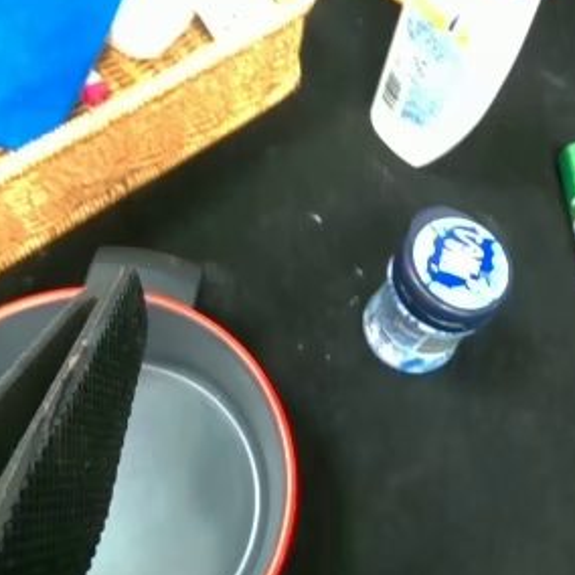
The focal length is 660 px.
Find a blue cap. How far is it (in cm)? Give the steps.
Position in the image: (452, 270)
Opposite edges: (401, 246), (503, 297)
Apparent size = sqrt((503 - 401)**2 + (297 - 246)**2) = 114 px
Physical size ~ 4.5 cm
Distance from the camera = focal length * physical size / apparent size = 660 * 4.5 / 114 = 26.1 cm
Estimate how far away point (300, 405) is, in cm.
30.8
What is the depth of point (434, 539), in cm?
29.4
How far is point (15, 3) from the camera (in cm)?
30.8
